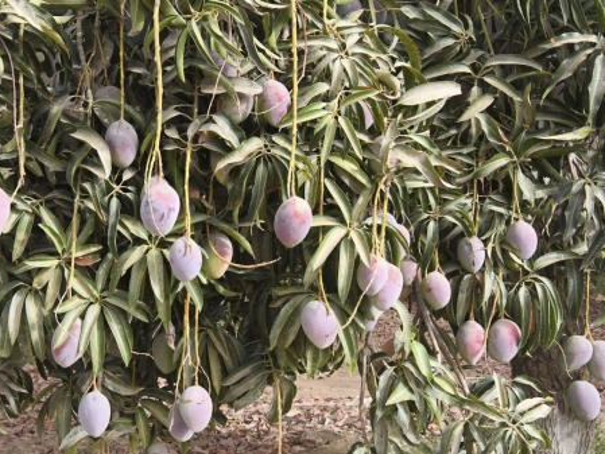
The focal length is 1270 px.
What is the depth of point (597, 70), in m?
2.845
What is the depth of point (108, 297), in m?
2.546
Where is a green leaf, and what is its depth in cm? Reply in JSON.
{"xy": [35, 323], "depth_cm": 251.1}
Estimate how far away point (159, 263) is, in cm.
249.7
